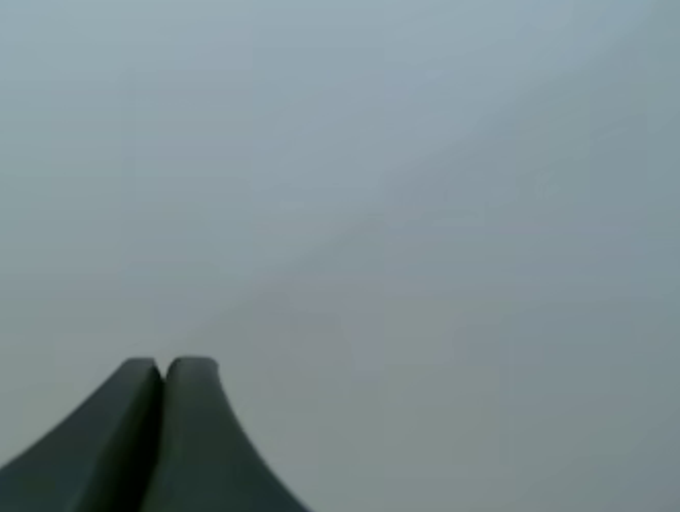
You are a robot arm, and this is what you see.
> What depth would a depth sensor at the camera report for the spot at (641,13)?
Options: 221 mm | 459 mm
459 mm
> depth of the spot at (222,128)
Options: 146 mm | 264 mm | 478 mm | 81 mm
478 mm
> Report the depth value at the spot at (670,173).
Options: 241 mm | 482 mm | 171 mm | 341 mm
482 mm
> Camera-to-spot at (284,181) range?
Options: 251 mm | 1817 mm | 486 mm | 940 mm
486 mm
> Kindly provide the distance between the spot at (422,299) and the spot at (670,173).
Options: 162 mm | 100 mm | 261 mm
162 mm
